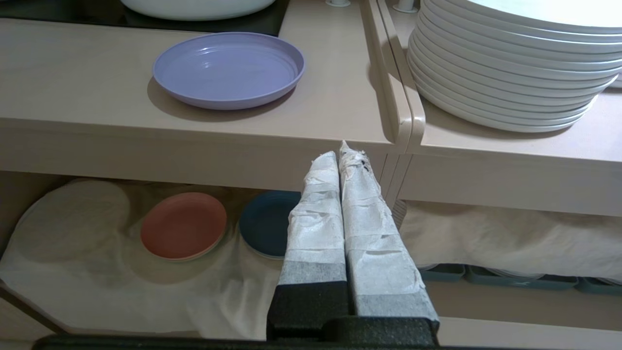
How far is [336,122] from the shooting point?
365mm

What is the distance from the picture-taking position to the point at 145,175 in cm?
39.6

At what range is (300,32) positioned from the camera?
54.5 centimetres

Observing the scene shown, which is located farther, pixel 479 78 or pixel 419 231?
pixel 419 231

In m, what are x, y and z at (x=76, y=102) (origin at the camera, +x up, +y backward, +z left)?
(0.088, -0.369, 0.280)

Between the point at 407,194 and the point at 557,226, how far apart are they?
418mm

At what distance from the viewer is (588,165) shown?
34.6 centimetres

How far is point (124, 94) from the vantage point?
386mm

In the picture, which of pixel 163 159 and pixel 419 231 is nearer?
pixel 163 159

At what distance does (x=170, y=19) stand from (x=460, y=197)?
0.548 meters

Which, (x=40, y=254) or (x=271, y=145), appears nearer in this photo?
(x=271, y=145)

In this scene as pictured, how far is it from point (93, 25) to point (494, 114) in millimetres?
625

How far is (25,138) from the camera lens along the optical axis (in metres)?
0.361

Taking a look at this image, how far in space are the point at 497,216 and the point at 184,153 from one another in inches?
21.79

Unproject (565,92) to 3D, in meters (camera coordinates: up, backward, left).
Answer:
(0.086, -0.318, -0.259)

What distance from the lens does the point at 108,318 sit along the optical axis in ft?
2.562

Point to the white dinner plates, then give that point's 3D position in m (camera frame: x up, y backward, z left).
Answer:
[509, 73], at (0.104, -0.314, -0.199)

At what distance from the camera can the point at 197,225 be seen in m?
0.751
